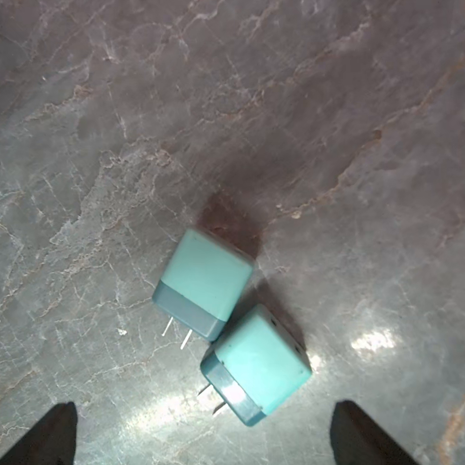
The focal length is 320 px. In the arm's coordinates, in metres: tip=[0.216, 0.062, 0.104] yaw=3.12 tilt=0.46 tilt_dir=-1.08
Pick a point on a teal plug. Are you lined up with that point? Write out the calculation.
Teal plug: at (256, 368)
Going straight down, the gripper lands at: (233, 337)
Error right in the picture ≈ 0.011 m
Error up in the picture ≈ -0.014 m
Picture right, in the arm's axes = (cos(yaw), sin(yaw)) = (cos(3.12), sin(3.12)) = (-1.000, 0.022)
Picture up, in the arm's axes = (-sin(yaw), cos(yaw)) = (-0.022, -1.000)
Move = error right * picture right + error up * picture up = 0.011 * (-1.000, 0.022) + (-0.014) * (-0.022, -1.000) = (-0.011, 0.014) m
Goal = tip + move = (0.216, 0.062) + (-0.011, 0.014) = (0.205, 0.076) m
Length of the move = sqrt((-0.011)^2 + 0.014^2) = 0.018 m
Lined up (within 0.02 m)? 0.018 < 0.02, so yes
